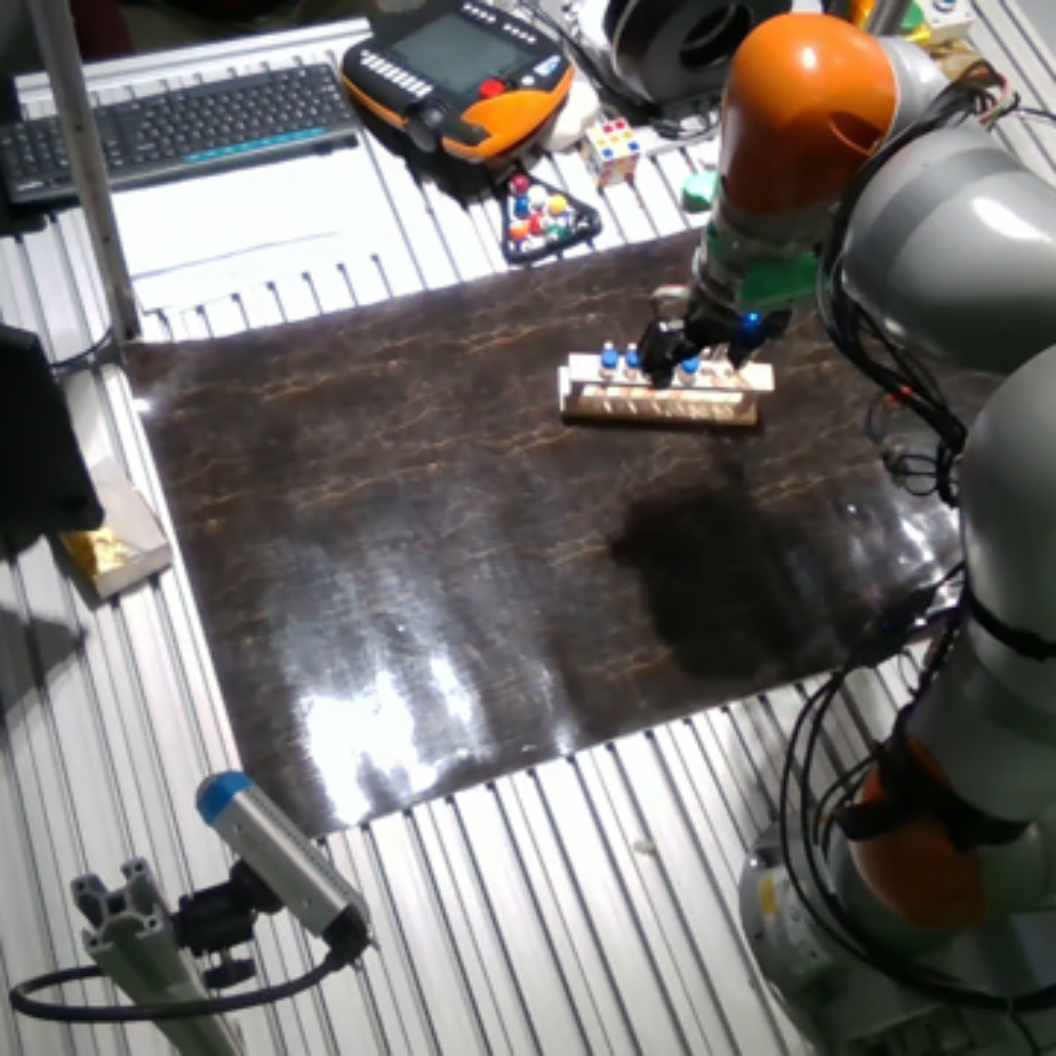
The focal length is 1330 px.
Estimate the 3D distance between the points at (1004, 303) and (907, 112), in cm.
24.2
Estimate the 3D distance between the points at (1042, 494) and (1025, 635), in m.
0.130
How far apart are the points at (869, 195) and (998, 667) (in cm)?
32.0
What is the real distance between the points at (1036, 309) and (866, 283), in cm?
11.3
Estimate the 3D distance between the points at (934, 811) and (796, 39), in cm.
55.3
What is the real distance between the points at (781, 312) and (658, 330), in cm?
12.6
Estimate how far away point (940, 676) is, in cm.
93.5
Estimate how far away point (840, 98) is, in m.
0.946
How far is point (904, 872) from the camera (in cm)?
95.0
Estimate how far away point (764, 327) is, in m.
1.308
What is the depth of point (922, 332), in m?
0.859
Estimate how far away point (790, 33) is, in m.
0.954
